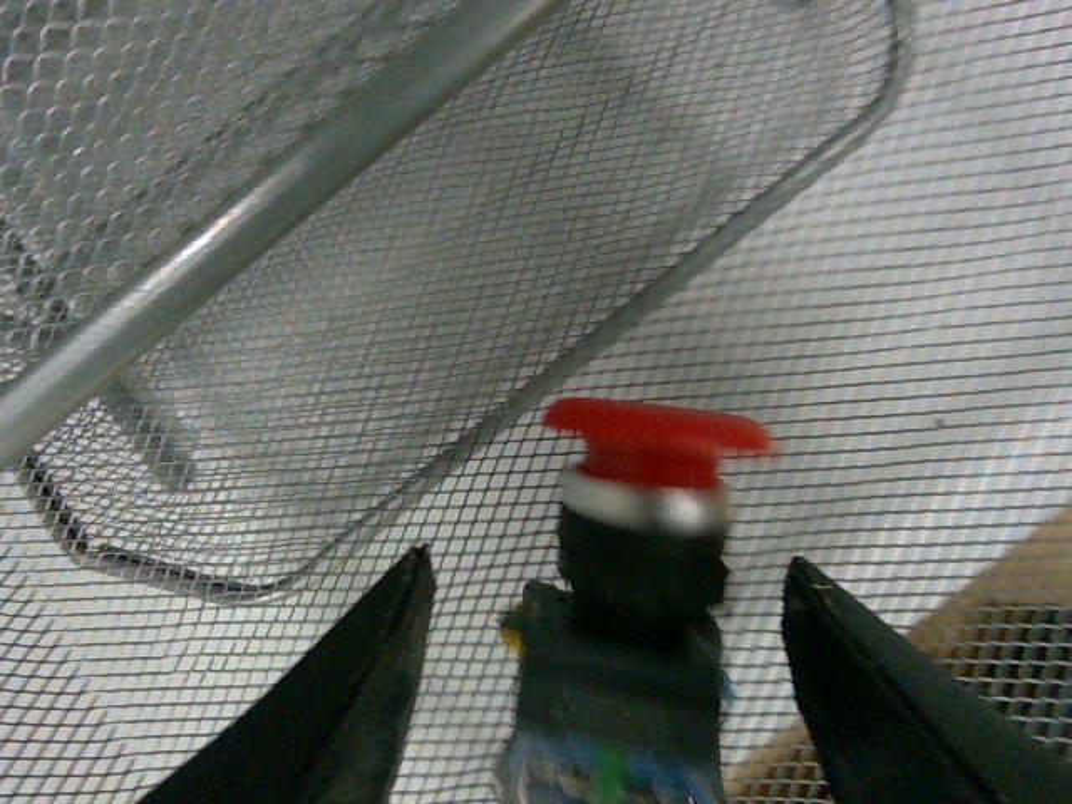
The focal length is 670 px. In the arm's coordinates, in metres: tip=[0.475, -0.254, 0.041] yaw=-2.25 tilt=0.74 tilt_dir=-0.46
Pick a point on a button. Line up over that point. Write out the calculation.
Button: at (640, 555)
Where the gripper would land: (595, 552)
Gap right in the picture ≈ 0.007 m
Gap up in the picture ≈ 0.001 m
Picture right, in the arm's axes = (cos(yaw), sin(yaw)) = (cos(-2.25), sin(-2.25)) = (-0.628, -0.778)
Picture up, in the arm's axes = (-sin(yaw), cos(yaw)) = (0.778, -0.628)
Move = gap right * picture right + gap up * picture up = 0.007 * (-0.628, -0.778) + 0.001 * (0.778, -0.628) = (-0.004, -0.006) m
Target = tip + move = (0.475, -0.254) + (-0.004, -0.006) = (0.471, -0.260) m
Distance to move = sqrt((-0.004)^2 + (-0.006)^2) = 0.007 m
Lined up before moving (within 0.02 m)? 0.007 < 0.02, so yes
